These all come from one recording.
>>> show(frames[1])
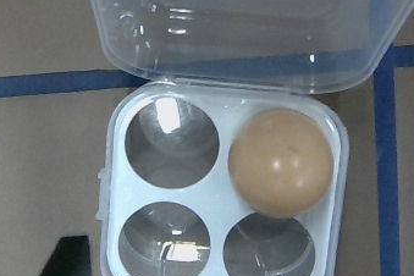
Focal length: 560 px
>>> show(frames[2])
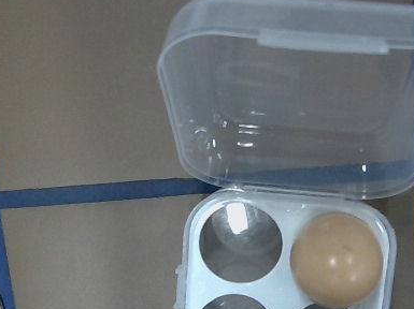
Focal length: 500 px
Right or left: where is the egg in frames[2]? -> Right.
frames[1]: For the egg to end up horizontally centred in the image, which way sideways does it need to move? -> Left.
